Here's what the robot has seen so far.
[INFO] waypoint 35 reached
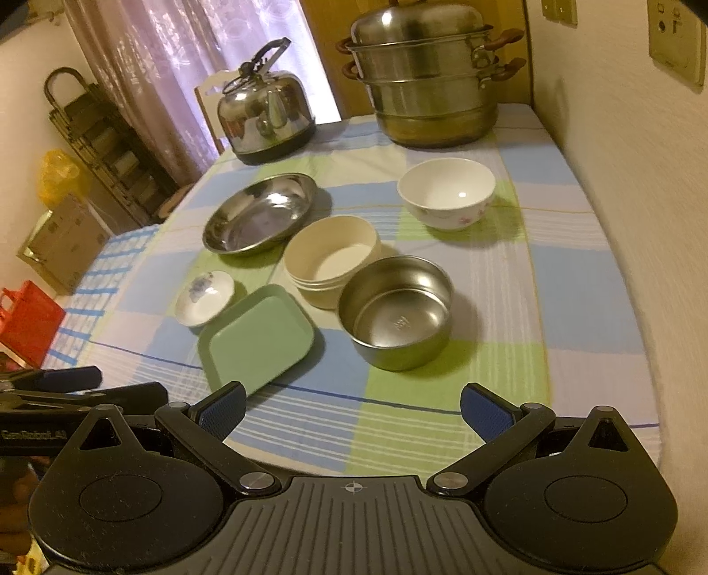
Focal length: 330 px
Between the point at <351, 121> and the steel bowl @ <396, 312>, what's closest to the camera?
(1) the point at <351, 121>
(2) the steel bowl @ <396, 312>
2
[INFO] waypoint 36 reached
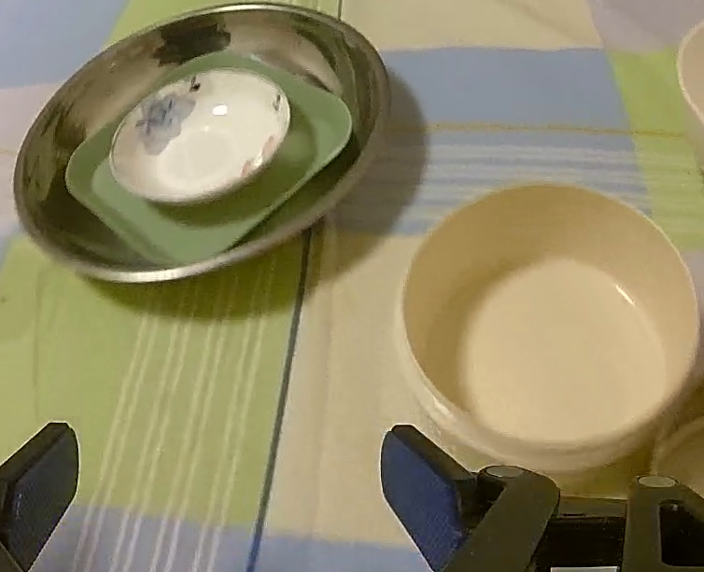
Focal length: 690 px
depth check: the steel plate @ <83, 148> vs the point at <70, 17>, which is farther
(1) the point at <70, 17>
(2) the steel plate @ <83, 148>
1
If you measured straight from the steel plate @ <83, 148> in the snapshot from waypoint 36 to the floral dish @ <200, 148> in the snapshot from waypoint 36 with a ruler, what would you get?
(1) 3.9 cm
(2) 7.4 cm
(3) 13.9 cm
2
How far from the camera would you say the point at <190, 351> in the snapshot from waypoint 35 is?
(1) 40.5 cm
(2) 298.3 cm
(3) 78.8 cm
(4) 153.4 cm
1
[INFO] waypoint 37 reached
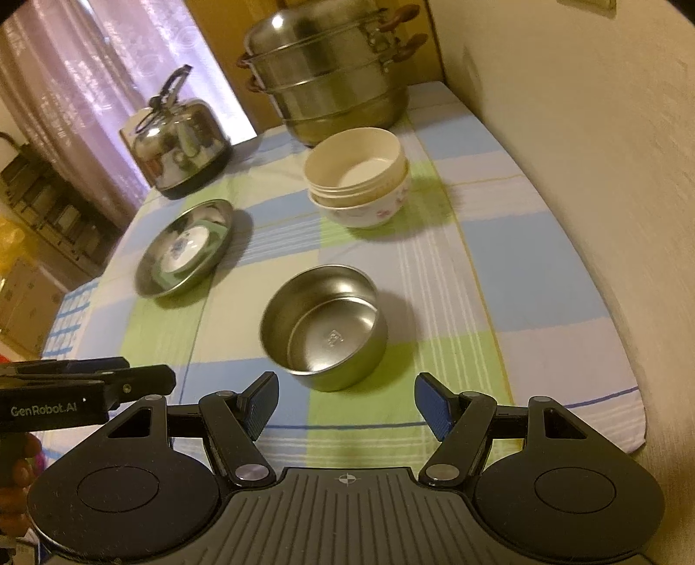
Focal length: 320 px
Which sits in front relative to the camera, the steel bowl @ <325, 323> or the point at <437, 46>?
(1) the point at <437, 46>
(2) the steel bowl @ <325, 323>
2
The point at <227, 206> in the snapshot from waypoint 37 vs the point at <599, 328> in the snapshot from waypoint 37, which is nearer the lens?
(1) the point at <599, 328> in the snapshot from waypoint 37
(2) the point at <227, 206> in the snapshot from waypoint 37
1
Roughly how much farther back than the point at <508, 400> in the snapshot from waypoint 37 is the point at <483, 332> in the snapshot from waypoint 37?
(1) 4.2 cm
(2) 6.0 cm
1
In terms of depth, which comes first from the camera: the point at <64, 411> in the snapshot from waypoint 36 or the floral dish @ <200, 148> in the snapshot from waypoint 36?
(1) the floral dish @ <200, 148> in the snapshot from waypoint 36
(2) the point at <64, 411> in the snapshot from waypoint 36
2
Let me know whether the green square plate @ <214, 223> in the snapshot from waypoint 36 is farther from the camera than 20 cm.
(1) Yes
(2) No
1
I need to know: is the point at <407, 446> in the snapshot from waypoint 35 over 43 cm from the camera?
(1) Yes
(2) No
2
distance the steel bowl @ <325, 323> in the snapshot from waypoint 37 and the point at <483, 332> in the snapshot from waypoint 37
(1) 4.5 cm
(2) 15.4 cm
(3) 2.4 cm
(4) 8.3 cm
2
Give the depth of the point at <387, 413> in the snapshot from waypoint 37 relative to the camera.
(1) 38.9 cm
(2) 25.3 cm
2
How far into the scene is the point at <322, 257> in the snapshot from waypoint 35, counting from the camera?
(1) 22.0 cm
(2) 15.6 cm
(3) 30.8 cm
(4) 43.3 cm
4
